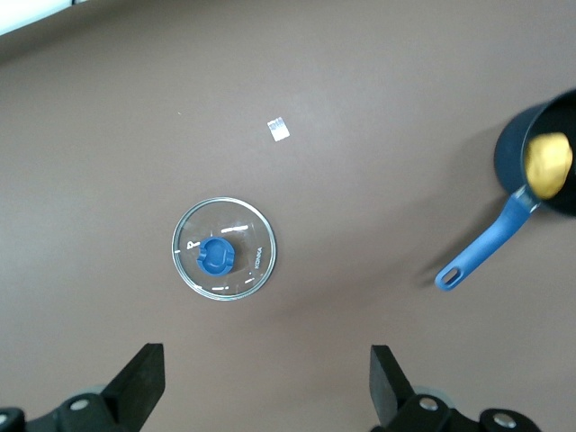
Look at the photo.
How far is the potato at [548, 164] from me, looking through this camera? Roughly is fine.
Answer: 0.49 meters
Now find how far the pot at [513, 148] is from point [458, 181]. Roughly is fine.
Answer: 0.09 meters
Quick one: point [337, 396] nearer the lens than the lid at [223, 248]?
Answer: no
